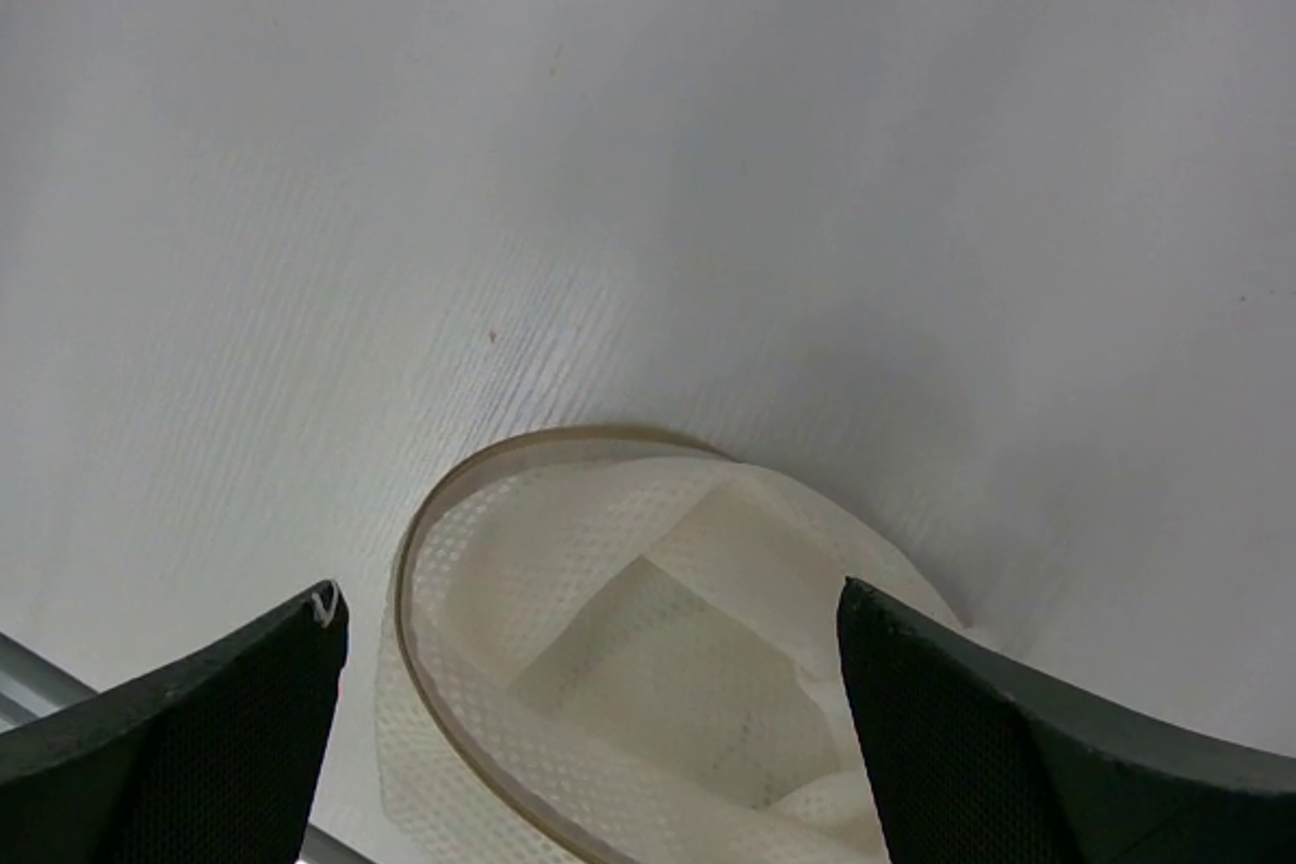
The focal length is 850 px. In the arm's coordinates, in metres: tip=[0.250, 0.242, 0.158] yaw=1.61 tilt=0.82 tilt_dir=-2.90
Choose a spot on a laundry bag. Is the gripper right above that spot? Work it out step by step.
Laundry bag: pixel (711, 858)
Spot straight below the gripper: (663, 529)
Offset right in the picture ≈ 0.016 m
Offset up in the picture ≈ -0.094 m
Picture right, in the arm's axes = (cos(yaw), sin(yaw)) = (cos(1.61), sin(1.61)) = (-0.039, 0.999)
Picture up, in the arm's axes = (-sin(yaw), cos(yaw)) = (-0.999, -0.039)
Move = offset right × picture right + offset up × picture up = 0.016 × (-0.039, 0.999) + (-0.094) × (-0.999, -0.039) = (0.093, 0.020) m
Target = tip + move = (0.250, 0.242) + (0.093, 0.020) = (0.343, 0.262) m
Distance to move = √(0.093² + 0.020²) = 0.095 m
Lined up (within 0.02 m)? 0.095 ≥ 0.02, so no
